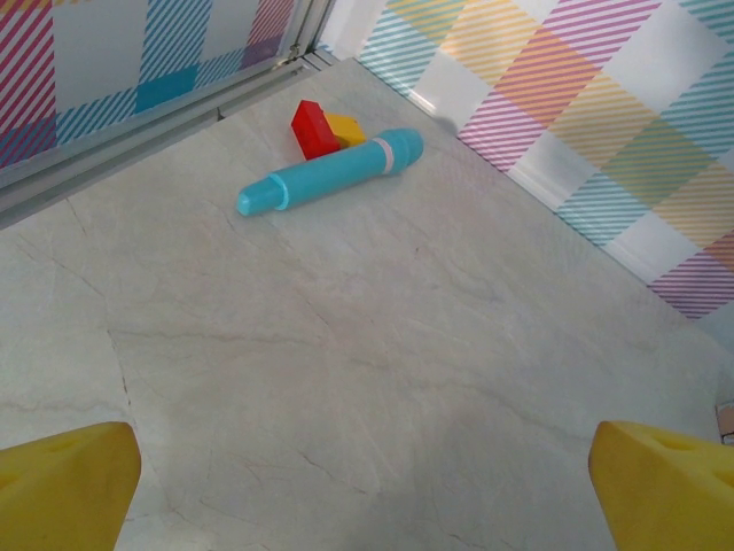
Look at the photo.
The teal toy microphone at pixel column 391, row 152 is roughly 32mm across.
